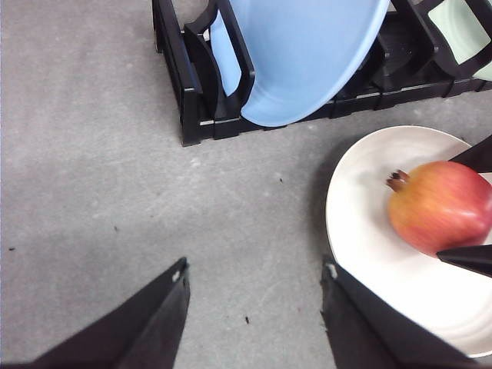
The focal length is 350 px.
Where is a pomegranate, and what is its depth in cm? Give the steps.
Location: (440, 205)
Edge pixels: (430, 163), (451, 246)
Apparent size = sqrt((451 - 430)**2 + (246 - 163)**2) = 86 px
Actual size ~ 6.5 cm
Distance from the camera = focal length * actual size / apparent size = 350 * 6.5 / 86 = 26.5 cm
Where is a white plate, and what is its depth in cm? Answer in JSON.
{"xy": [444, 297], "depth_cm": 30.4}
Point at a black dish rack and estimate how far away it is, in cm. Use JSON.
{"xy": [409, 65], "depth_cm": 36.1}
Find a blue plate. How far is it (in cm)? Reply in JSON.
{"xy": [308, 45], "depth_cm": 27.5}
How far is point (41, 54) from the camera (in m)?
0.33
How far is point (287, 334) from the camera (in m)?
0.28
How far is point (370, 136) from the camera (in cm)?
33.4
